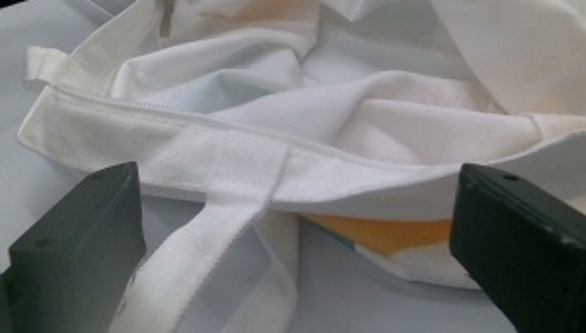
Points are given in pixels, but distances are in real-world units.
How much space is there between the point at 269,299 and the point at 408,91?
11.4 centimetres

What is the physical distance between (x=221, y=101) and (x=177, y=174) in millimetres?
68

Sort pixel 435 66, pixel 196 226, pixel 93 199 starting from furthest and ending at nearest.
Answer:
1. pixel 435 66
2. pixel 196 226
3. pixel 93 199

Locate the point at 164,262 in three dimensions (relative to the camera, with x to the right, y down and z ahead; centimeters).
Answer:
(-3.1, 2.3, 9.8)

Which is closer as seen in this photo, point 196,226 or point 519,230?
point 519,230

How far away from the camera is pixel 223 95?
0.216 m

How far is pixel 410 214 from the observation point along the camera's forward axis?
160 millimetres

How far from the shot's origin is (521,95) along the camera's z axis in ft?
0.640

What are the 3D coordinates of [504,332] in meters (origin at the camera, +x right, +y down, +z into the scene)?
(0.079, 0.062, 0.164)

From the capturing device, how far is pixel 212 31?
31.5cm

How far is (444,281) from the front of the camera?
0.559 ft

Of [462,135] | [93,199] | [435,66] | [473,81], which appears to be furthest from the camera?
[435,66]

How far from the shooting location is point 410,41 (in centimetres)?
29.9

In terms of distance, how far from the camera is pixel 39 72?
0.225 metres

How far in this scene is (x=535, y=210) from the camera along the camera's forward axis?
0.081 meters

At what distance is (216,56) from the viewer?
0.854ft

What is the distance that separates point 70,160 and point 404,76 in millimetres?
158

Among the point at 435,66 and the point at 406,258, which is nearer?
the point at 406,258

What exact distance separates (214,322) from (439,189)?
0.343 ft

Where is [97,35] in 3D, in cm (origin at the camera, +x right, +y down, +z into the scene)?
(-12.1, -8.1, 24.7)

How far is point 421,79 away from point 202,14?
0.185 meters

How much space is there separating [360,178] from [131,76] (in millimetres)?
158

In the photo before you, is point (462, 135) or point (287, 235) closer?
point (462, 135)
